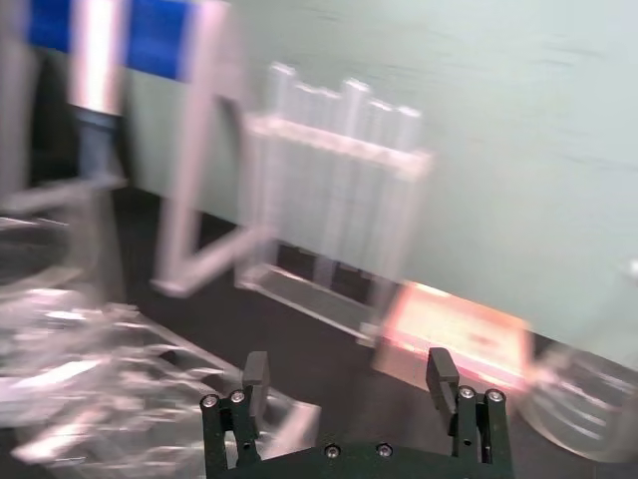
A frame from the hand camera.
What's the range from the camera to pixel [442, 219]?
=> Approx. 0.74 m.
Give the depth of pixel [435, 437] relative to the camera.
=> Approx. 0.30 m.
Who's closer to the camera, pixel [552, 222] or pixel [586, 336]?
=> Pixel [586, 336].
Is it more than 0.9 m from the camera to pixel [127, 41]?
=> No.
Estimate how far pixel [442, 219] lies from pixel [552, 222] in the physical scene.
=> Approx. 0.18 m.
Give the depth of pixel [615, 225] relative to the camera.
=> Approx. 0.62 m.
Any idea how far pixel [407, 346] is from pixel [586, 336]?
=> Approx. 0.14 m.
